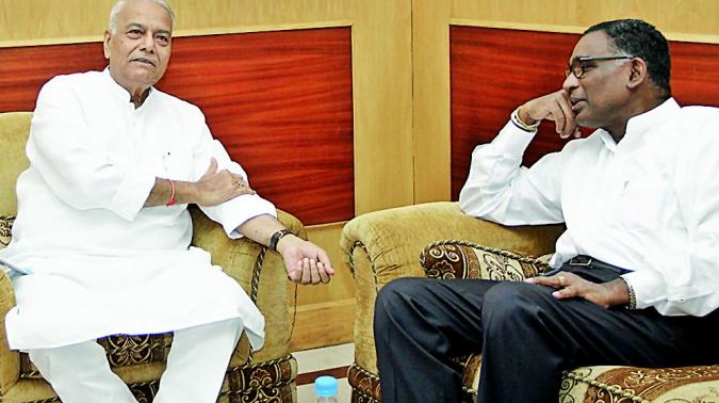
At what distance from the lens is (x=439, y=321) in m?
3.35

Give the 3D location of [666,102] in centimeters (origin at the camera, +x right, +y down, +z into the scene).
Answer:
(76, -25, 348)

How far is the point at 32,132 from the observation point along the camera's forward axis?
3.73 m

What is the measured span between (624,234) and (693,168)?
0.24 meters

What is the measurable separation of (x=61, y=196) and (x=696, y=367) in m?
1.68

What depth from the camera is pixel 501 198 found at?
3.75m

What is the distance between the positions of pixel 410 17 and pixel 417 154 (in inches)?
19.4

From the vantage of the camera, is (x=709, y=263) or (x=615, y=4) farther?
(x=615, y=4)

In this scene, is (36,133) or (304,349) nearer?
(36,133)

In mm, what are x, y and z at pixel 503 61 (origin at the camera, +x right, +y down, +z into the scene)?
(477, -464, 4634)

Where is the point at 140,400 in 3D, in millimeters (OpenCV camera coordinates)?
(-564, 511, 3578)

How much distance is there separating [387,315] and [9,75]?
1610 mm

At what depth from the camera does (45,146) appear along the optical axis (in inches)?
144

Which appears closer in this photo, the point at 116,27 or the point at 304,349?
the point at 116,27

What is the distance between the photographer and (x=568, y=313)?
3171 mm

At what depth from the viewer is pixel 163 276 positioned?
366cm

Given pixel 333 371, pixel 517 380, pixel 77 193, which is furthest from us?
pixel 333 371

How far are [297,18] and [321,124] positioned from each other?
0.38 m

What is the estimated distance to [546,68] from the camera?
4.45 meters

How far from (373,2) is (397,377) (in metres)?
1.95

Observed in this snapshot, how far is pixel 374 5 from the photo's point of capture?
16.2ft

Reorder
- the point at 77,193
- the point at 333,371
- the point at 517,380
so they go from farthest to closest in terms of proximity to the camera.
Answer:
the point at 333,371, the point at 77,193, the point at 517,380

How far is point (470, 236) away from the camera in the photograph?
3712mm
